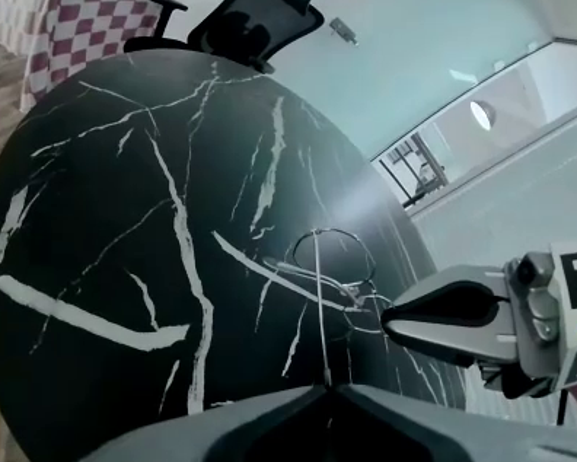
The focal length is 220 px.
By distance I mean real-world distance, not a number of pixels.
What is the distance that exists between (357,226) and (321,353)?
0.221 metres

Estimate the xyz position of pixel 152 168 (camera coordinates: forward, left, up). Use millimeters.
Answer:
(161, 103, 50)

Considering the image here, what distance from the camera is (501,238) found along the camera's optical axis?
517 mm

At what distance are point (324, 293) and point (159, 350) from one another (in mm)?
142

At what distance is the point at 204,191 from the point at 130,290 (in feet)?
0.319

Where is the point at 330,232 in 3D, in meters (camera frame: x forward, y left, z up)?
(0.266, -0.050, -0.001)

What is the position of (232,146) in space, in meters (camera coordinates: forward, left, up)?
(0.240, 0.061, 0.091)

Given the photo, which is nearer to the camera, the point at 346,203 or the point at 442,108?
the point at 346,203

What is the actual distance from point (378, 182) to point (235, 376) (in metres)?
0.600

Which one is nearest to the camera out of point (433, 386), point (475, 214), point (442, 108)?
point (433, 386)

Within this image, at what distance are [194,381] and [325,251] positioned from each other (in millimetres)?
176

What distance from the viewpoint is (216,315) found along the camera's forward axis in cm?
12.7

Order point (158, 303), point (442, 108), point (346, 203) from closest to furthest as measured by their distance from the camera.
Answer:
point (158, 303) < point (346, 203) < point (442, 108)

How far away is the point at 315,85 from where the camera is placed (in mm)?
1483

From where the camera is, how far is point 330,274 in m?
0.219

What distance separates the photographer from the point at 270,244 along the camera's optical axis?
19.2 centimetres

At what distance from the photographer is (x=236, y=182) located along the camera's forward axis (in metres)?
0.211

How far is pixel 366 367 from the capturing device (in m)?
0.170

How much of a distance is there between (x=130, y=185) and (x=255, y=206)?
103 millimetres

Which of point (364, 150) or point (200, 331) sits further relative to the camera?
point (364, 150)

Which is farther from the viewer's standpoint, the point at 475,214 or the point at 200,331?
the point at 475,214

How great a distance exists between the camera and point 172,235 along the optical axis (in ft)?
0.465

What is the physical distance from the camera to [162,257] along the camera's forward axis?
129mm
